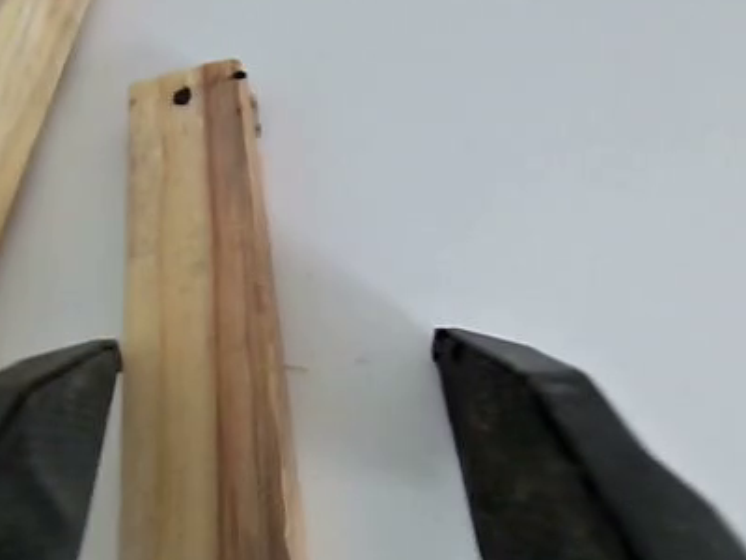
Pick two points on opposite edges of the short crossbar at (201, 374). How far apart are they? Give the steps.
True size ≈ 2.8 cm
Opposite edges: (124, 374), (284, 374)
Apparent size = 284 − 124 = 160 px
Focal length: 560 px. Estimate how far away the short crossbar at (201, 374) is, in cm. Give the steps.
Distance = focal length × true size / apparent size = 560 × 2.8 / 160 = 9.8 cm
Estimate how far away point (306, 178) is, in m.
0.121
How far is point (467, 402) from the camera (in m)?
0.082
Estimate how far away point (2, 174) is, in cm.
12.3
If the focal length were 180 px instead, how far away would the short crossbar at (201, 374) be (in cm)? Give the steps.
Distance = focal length × true size / apparent size = 180 × 2.8 / 160 = 3.1 cm
